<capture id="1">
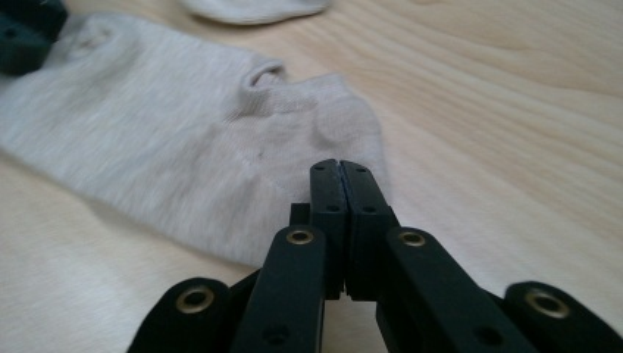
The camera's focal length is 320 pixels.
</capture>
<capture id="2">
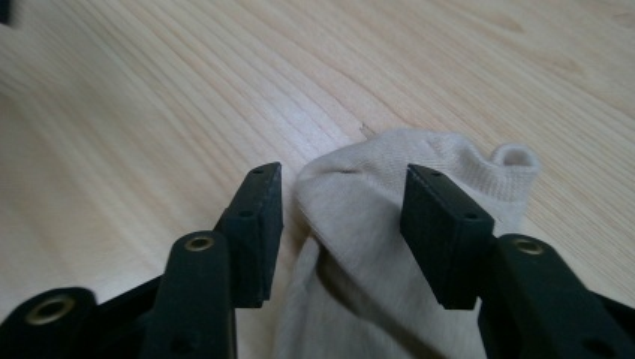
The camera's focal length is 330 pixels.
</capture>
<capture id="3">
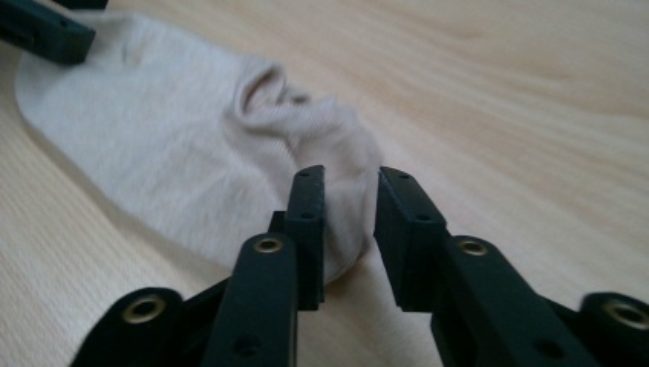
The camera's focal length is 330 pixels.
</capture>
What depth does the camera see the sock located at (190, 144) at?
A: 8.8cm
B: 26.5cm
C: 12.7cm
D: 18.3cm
C
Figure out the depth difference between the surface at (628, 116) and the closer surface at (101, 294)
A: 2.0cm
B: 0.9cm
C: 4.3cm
C
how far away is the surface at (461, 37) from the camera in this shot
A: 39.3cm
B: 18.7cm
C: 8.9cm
B
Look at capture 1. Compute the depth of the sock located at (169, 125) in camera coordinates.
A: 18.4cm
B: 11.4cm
B
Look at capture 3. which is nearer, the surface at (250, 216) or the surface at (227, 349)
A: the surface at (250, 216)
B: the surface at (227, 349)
B
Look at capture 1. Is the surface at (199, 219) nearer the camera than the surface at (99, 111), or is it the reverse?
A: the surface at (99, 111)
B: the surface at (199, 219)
B
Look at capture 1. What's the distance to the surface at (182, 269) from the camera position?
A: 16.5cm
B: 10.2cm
B
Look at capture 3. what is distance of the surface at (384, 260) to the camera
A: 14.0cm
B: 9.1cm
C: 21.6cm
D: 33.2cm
B
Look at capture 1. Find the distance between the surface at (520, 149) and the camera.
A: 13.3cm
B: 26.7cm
A
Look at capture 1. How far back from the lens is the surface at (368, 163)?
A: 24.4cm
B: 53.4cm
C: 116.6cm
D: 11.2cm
D
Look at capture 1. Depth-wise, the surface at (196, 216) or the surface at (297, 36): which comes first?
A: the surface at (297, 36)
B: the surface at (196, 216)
B
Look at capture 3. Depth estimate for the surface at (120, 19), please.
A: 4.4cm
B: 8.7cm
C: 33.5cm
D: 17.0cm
D
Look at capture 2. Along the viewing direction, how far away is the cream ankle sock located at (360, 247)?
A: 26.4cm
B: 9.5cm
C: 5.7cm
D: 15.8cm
B
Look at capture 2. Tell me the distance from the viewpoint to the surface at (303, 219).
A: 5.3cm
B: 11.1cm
B
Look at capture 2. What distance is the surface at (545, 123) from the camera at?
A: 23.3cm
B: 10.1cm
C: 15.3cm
C
